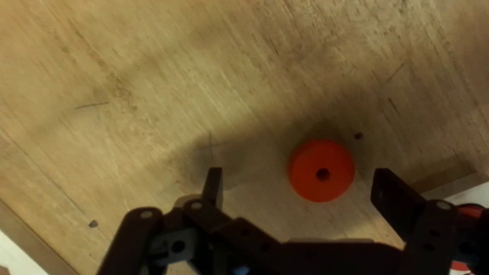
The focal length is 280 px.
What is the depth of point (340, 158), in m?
0.152
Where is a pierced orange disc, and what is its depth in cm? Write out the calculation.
Position in the image: (321, 165)
Edge pixels: (288, 170), (354, 170)
Size in pixels = 354 − 288 = 66 px
Real size ≈ 3.6 cm
Depth = focal length × real size ÷ size in pixels = 280 × 3.6 ÷ 66 = 15.3 cm
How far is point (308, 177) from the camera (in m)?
0.155
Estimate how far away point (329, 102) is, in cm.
15.3
